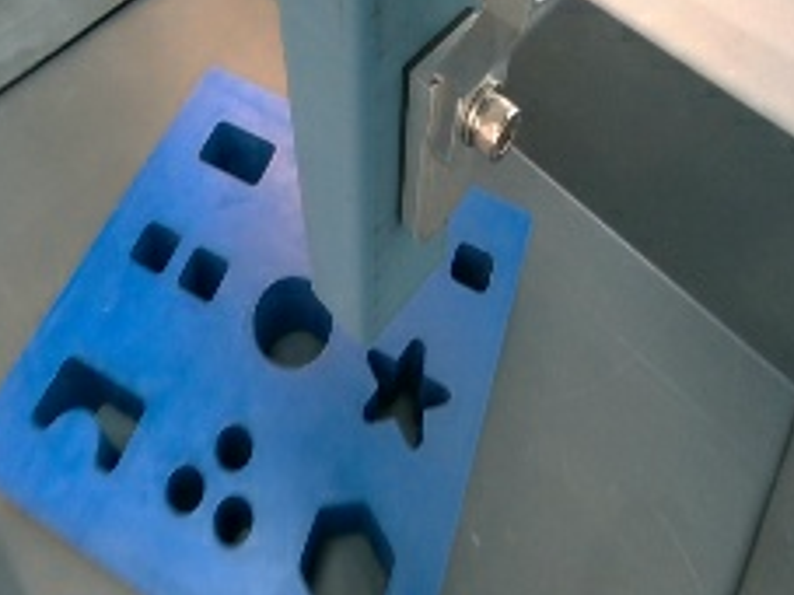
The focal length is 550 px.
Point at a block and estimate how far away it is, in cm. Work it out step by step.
Location: (190, 414)
Endpoints: (92, 252), (462, 492)
Apparent size = sqrt((462 - 92)^2 + (492 - 252)^2) = 441 px
Physical size ≈ 22.4 cm
Distance from the camera = focal length * physical size / apparent size = 550 * 22.4 / 441 = 27.9 cm
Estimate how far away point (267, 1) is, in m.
0.479
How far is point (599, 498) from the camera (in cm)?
31.3
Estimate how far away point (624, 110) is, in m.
0.349
